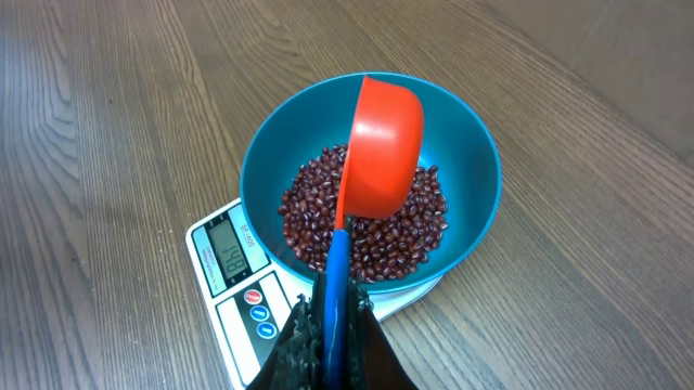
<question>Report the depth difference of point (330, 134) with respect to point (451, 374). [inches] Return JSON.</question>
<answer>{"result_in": 2}</answer>
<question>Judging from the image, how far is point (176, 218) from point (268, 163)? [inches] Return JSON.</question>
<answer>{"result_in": 6}</answer>
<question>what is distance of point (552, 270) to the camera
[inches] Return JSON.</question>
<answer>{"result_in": 11}</answer>
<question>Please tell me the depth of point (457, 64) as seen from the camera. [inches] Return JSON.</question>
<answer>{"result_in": 16}</answer>
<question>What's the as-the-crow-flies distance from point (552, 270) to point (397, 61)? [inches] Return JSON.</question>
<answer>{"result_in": 11}</answer>
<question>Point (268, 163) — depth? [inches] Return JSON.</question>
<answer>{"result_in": 10}</answer>
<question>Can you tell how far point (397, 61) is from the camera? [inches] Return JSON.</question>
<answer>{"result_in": 17}</answer>
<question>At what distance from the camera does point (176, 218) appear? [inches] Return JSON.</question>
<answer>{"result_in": 13}</answer>
